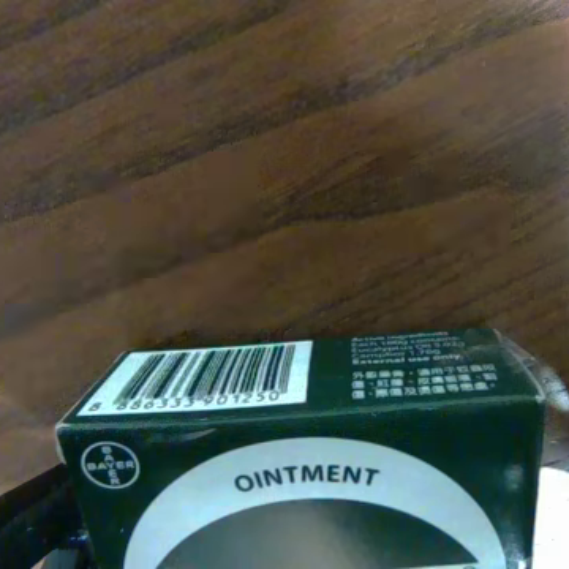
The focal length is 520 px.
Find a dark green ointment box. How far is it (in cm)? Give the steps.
Pixel: (312, 435)
Edge pixels: (59, 448), (541, 448)
Apparent size = 541 - 59 = 482 px
Physical size ≈ 6.2 cm
Depth = focal length · physical size / apparent size = 520 · 6.2 / 482 = 6.7 cm
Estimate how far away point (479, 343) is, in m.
0.082
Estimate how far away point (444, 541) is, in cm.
7.0
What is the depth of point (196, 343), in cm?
9.1
